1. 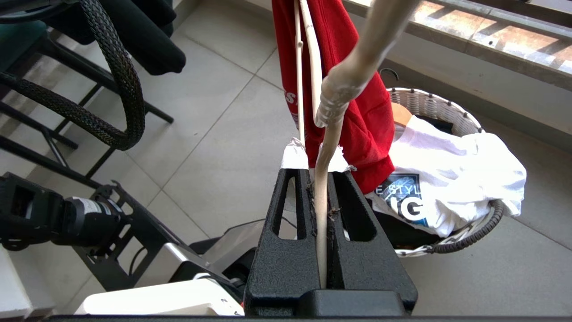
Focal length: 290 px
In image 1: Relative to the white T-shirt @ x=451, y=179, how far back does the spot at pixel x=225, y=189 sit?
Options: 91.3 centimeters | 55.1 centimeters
55.1 centimeters
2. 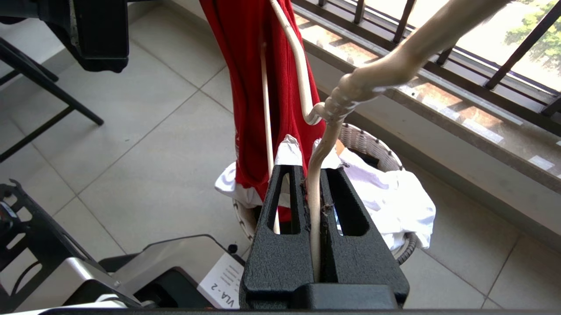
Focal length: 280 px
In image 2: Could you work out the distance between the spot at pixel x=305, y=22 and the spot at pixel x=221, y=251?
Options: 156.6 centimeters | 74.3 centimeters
74.3 centimeters
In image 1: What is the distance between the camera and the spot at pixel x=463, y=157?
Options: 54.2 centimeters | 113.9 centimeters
54.2 centimeters
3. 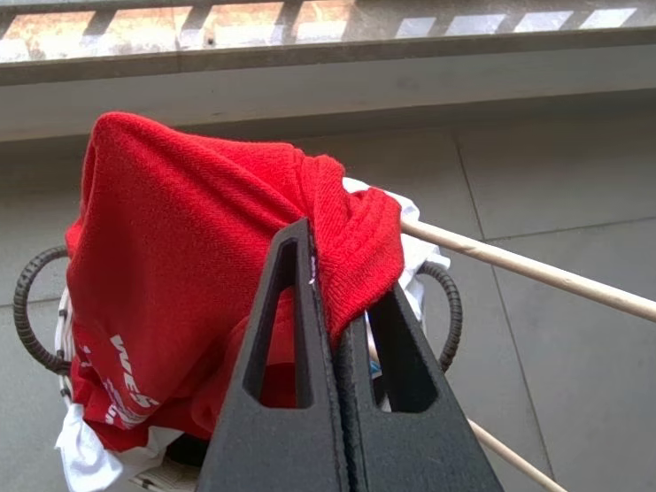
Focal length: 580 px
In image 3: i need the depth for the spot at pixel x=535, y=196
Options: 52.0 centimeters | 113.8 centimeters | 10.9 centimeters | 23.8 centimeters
113.8 centimeters
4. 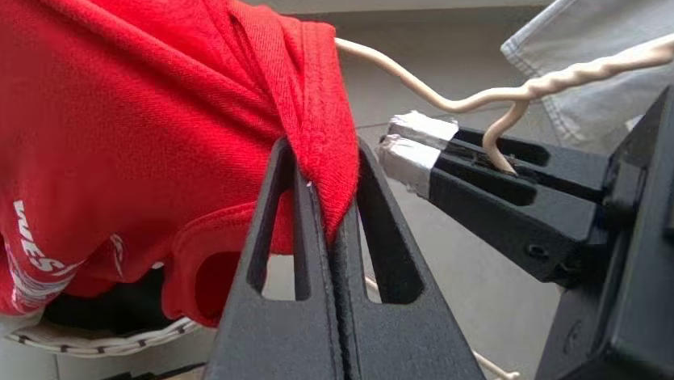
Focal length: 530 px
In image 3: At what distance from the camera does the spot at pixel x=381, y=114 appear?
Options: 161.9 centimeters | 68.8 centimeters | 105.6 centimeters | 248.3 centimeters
105.6 centimeters
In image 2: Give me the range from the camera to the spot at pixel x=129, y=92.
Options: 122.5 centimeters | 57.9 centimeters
122.5 centimeters
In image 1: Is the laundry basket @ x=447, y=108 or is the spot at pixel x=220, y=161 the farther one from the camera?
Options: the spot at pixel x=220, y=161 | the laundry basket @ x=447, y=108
the spot at pixel x=220, y=161
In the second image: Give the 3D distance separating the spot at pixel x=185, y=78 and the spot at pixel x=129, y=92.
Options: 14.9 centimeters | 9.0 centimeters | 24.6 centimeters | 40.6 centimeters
24.6 centimeters
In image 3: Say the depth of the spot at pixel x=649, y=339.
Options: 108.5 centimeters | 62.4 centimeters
108.5 centimeters
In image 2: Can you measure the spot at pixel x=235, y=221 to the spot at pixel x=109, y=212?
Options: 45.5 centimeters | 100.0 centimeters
45.5 centimeters
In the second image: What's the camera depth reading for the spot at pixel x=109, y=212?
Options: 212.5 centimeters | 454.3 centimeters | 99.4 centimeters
99.4 centimeters
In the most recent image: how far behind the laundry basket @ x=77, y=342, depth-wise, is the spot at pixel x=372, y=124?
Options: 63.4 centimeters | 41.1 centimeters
63.4 centimeters
